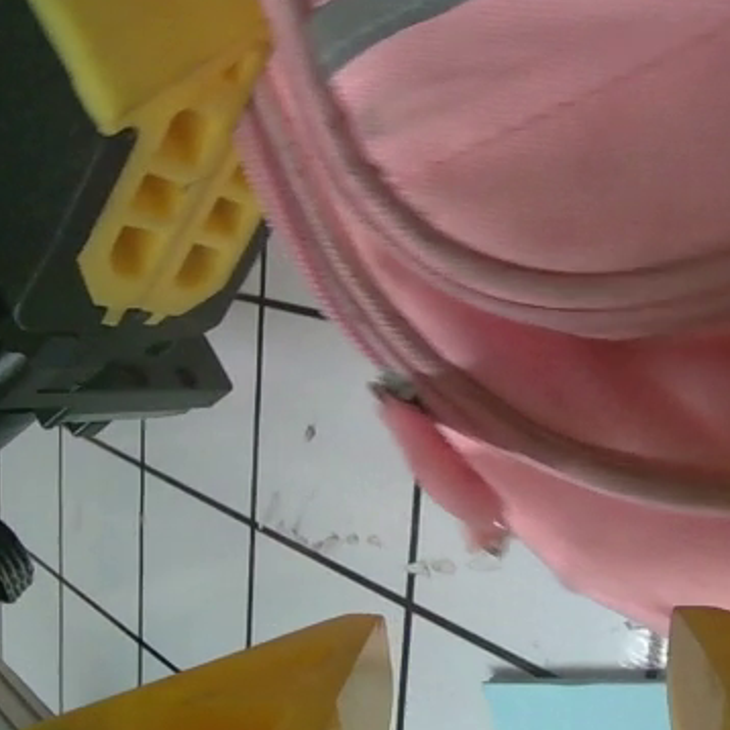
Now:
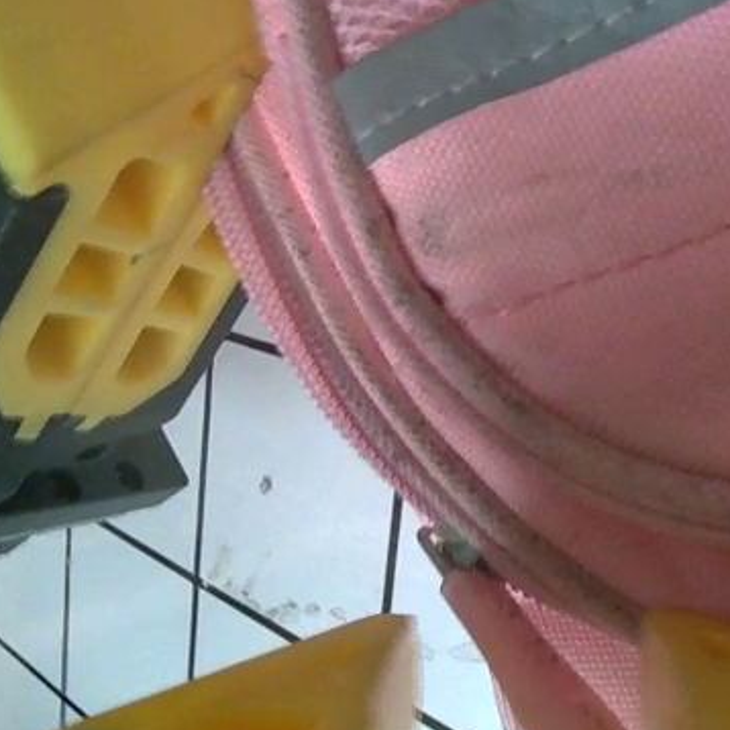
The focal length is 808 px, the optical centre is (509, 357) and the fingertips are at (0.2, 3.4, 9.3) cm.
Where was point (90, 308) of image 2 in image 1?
[155, 224]
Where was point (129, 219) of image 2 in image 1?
[180, 155]
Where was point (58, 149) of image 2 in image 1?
[130, 101]
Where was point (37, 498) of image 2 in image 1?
[117, 384]
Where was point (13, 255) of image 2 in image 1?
[101, 179]
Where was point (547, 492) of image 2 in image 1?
[458, 318]
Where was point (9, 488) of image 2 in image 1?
[97, 365]
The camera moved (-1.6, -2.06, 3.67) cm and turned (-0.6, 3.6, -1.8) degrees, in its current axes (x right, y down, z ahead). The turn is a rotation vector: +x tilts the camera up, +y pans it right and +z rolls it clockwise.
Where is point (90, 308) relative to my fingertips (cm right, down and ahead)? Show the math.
Same point in image 1: (155, 224)
Lens distortion: small
Corrected for the turn = (155, 224) rotated by (0.6, -3.6, 1.8) degrees = (97, 199)
Parallax in y = 199 - 308 = -109 px
Pixels from centre = 199 - 357 = -158 px
Depth = (focal length * move down - pixels from centre * move ahead) / parallax = (808 * (-2.06) - (-158) * 3.67) / (-109) = (-1664.48 - (-579.86)) / (-109) = -1084.62 / (-109) = 10.0 cm
Right of the camera = (x - centre x) * depth / focal length = (90 - 509) * 10.0 / 808 = -5.2 cm
Down from the camera = (y - centre y) * depth / focal length = (308 - 357) * 10.0 / 808 = -0.6 cm
From the fingertips = (right, down, depth) - fingertips = (-5.2, -0.6, 10.0) - (0.2, 3.4, 9.3) = (-5.4, -4.0, 0.7) cm
If I closed now, would that point be between the fingertips? no
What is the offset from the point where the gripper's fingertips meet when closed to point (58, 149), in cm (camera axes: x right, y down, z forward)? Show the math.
Same point in image 1: (130, 101)
Lens distortion: small
Corrected for the turn = (130, 101) rotated by (0.6, -3.6, 1.8) degrees = (73, 70)
Parallax in y = 70 - 149 = -79 px
Pixels from centre = 70 - 357 = -287 px
Depth = (focal length * move down - pixels from centre * move ahead) / parallax = (808 * (-2.06) - (-287) * 3.67) / (-79) = (-1664.48 - (-1053.29)) / (-79) = -611.19 / (-79) = 7.7 cm
Right of the camera = (x - centre x) * depth / focal length = (58 - 509) * 7.7 / 808 = -4.3 cm
Down from the camera = (y - centre y) * depth / focal length = (149 - 357) * 7.7 / 808 = -2.0 cm
From the fingertips = (right, down, depth) - fingertips = (-4.3, -2.0, 7.7) - (0.2, 3.4, 9.3) = (-4.5, -5.4, -1.6) cm
If I closed now, would that point be between the fingertips? no
